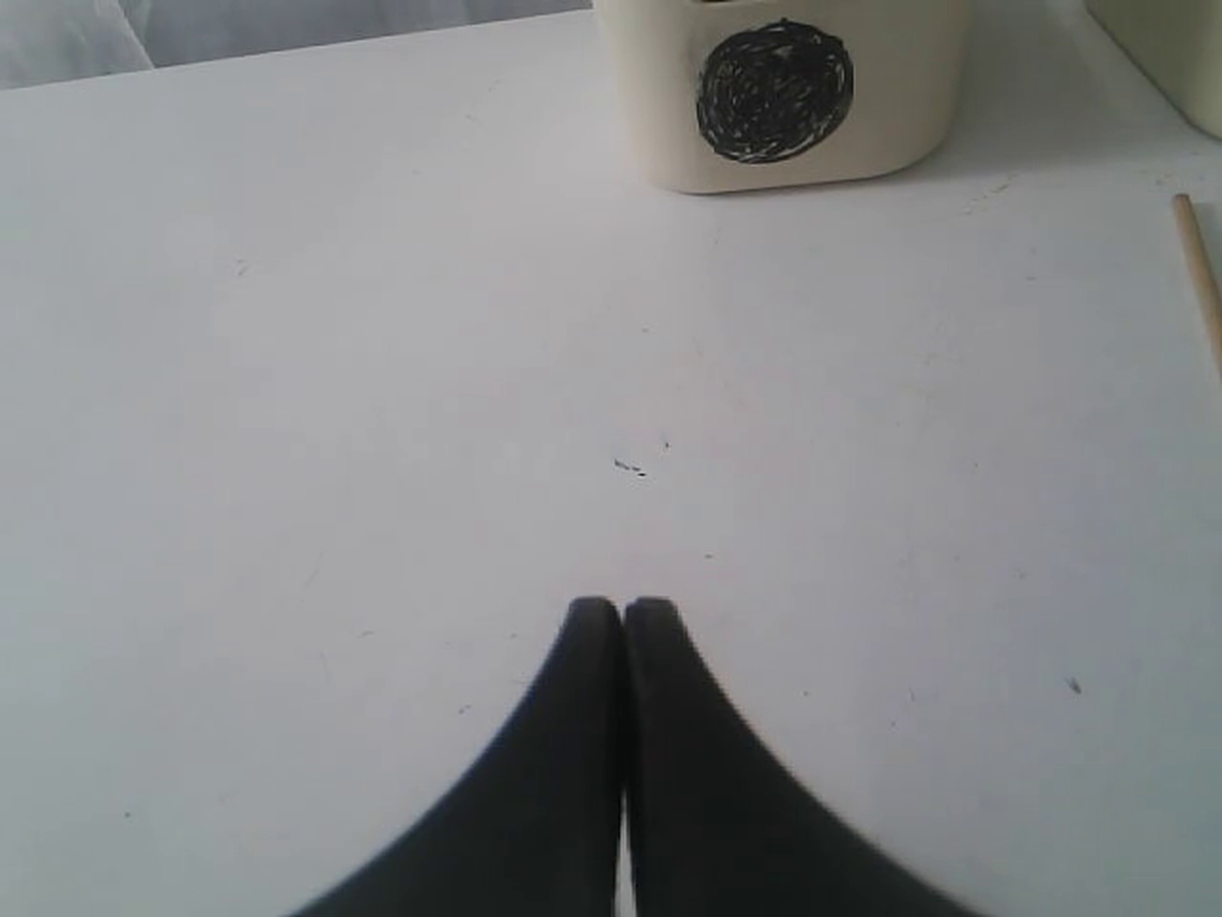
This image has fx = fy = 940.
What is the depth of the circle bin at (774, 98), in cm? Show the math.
Actual size ≈ 14.3 cm
Opposite edges: (619, 96), (955, 96)
Size in pixels = 955 − 619 = 336 px
Depth = focal length × actual size / size in pixels = 940 × 14.3 / 336 = 40.0 cm
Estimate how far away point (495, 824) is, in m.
0.07
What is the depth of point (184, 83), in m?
0.69
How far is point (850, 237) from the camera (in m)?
0.41
